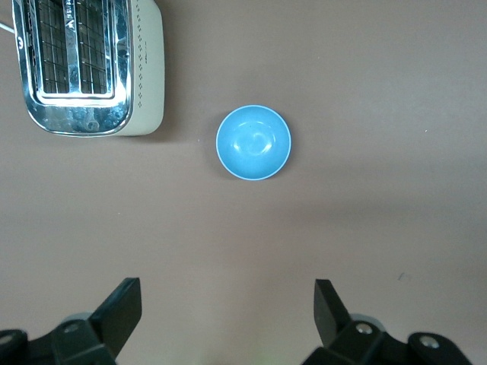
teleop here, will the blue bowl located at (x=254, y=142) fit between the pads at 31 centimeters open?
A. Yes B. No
A. Yes
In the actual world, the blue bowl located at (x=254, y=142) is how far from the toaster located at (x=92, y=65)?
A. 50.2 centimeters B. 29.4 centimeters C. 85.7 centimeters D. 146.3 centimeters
B. 29.4 centimeters
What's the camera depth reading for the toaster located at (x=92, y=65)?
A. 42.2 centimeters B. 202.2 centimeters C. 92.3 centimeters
A. 42.2 centimeters
